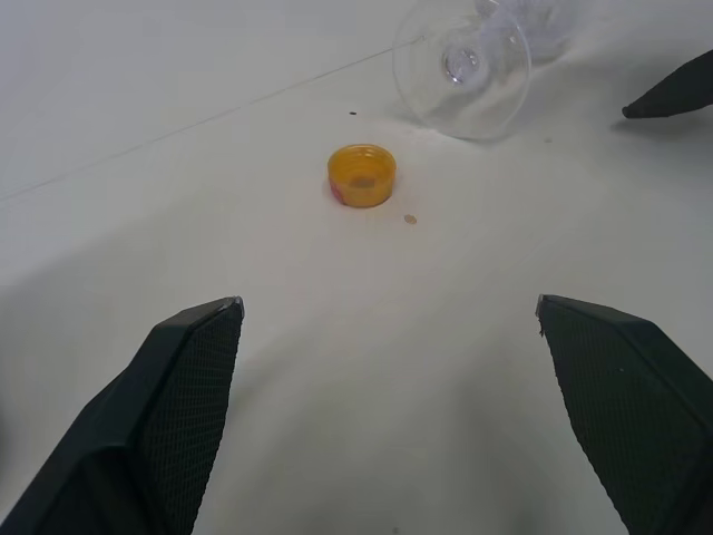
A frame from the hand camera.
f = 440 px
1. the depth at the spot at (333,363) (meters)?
0.141
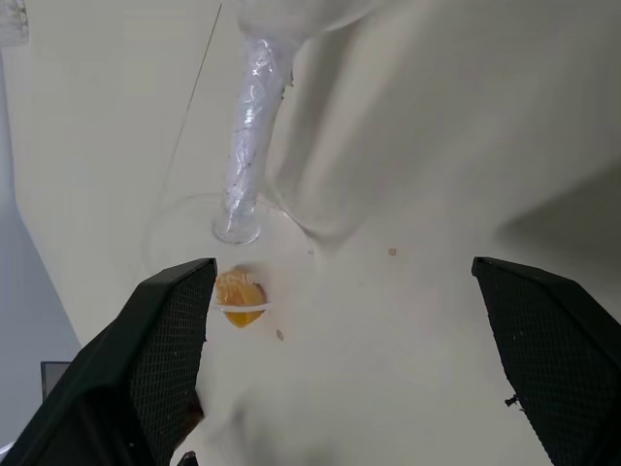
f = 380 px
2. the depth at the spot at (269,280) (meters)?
0.214
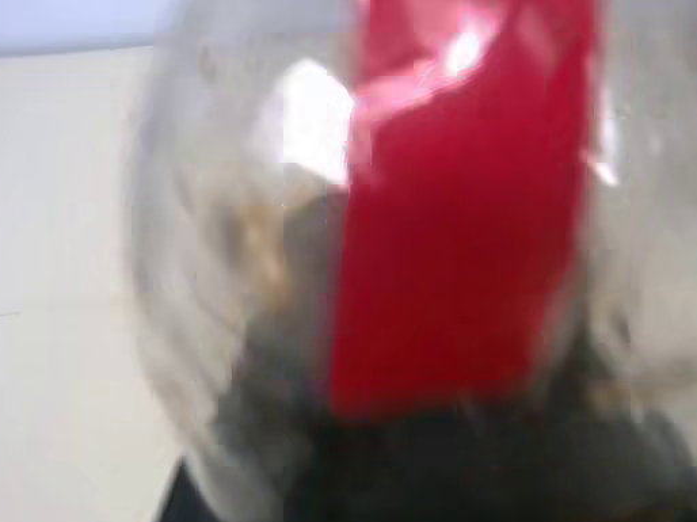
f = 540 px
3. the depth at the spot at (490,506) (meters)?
0.063
